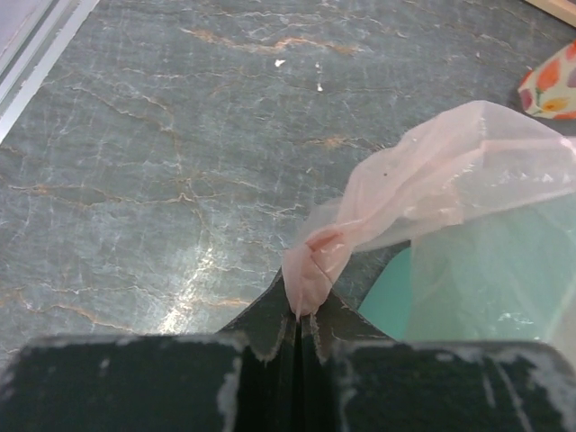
Operator: Where along the depth axis is the spot at pixel (135, 256), counting from the camera?
Robot: The spot at pixel (135, 256) sits about 0.354 m away.
Operator: Where along the depth axis is the spot at pixel (422, 94), counting from the camera?
Robot: The spot at pixel (422, 94) sits about 0.395 m away.
Operator: Where along the depth axis is the spot at pixel (242, 175), counting from the camera?
Robot: The spot at pixel (242, 175) sits about 0.371 m away.
Operator: Where along the depth axis is the spot at pixel (197, 212), counting from the camera?
Robot: The spot at pixel (197, 212) sits about 0.363 m away.
Operator: Where along the depth axis is the spot at pixel (510, 57), counting from the camera?
Robot: The spot at pixel (510, 57) sits about 0.409 m away.
